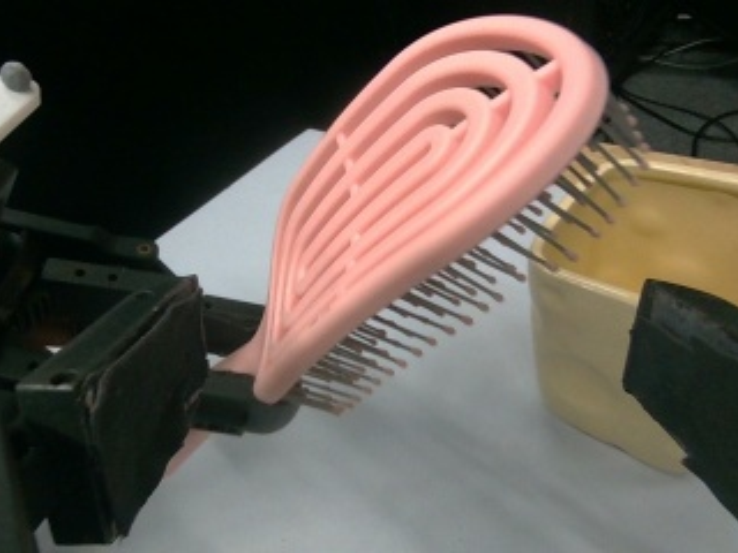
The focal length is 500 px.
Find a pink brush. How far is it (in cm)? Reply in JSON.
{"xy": [467, 127], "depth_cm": 10.0}
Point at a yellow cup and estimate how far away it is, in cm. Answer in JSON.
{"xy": [711, 231], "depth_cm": 21.5}
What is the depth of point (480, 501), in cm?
24.3
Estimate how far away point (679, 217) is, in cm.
22.2
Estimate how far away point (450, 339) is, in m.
0.317
